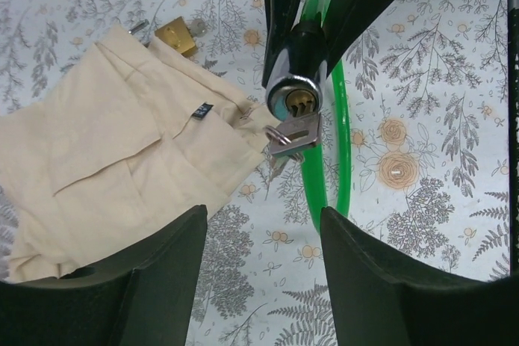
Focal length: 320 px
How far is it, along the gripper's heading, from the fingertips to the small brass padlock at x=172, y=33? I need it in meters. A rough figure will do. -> 0.29 m
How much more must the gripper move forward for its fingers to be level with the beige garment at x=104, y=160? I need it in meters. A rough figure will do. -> 0.13 m
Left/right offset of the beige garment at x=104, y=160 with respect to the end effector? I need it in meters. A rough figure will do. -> left: 0.16 m
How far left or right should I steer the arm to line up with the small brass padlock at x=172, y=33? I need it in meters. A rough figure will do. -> left: 0.11 m
